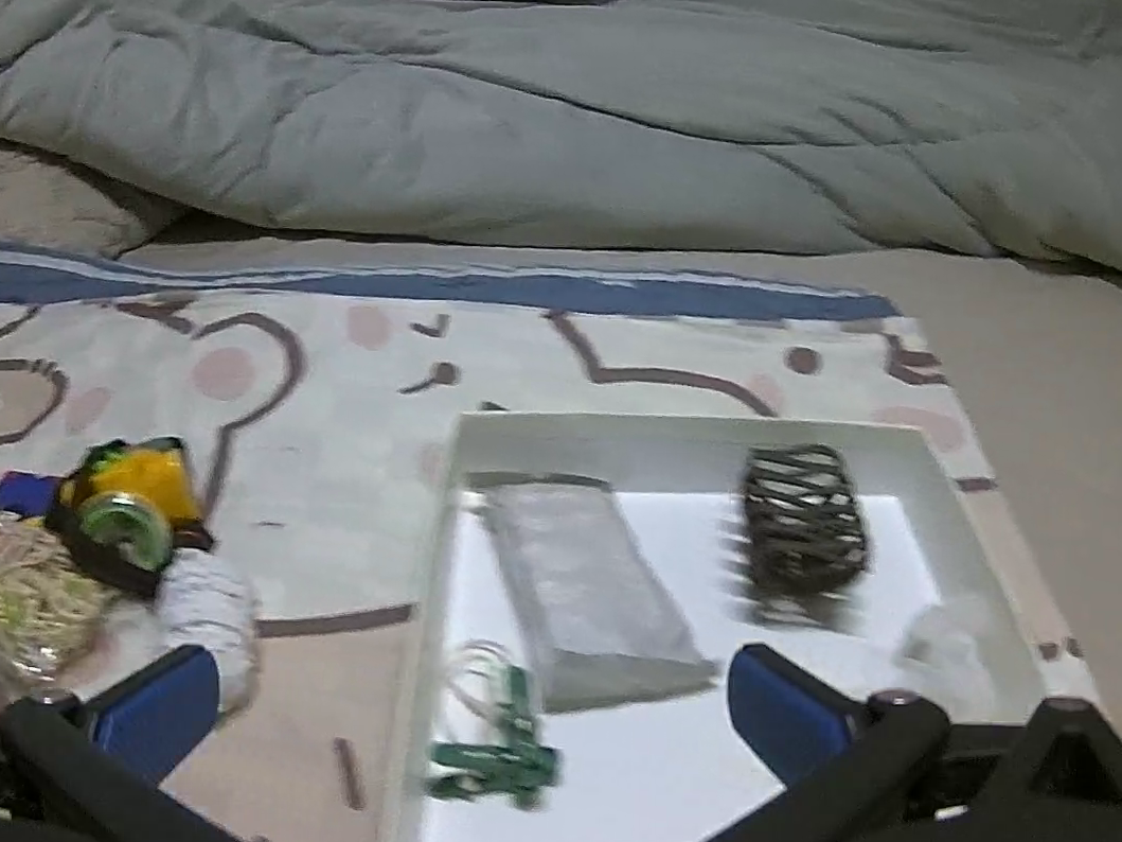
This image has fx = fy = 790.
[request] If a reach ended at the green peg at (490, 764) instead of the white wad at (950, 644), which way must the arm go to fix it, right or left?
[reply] right
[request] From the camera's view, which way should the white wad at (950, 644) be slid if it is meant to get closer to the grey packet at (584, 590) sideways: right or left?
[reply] left
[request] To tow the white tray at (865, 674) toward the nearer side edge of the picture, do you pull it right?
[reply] yes
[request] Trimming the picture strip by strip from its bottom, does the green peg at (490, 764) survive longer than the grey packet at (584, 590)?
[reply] no
